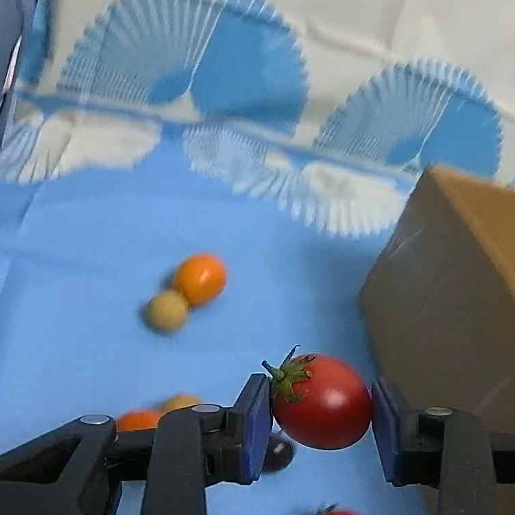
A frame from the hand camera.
distance camera the small orange fruit at x=199, y=278
=> 13.9 inches
Estimate the camera's range to the tan round fruit at x=169, y=308.
=> 12.9 inches
open gripper how much for the small orange fruit at x=199, y=278?
=> 1.4 inches
depth from camera for the red tomato at x=321, y=404
=> 5.7 inches
Camera distance of the cardboard box?
=> 10.9 inches
